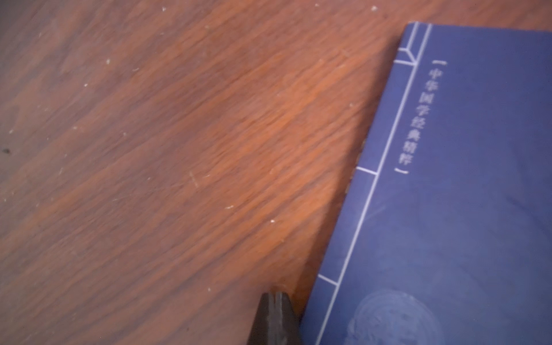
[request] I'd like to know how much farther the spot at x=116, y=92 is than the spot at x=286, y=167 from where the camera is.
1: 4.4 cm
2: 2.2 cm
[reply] 2
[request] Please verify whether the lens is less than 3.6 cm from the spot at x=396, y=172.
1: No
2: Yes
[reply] 1
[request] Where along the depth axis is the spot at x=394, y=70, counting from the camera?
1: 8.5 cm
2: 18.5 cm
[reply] 1
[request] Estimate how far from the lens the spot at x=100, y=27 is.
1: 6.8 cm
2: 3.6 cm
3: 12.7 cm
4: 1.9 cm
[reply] 3
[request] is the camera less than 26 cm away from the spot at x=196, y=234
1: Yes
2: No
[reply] 1
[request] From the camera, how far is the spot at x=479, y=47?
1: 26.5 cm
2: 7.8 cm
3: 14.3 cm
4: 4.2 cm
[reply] 2
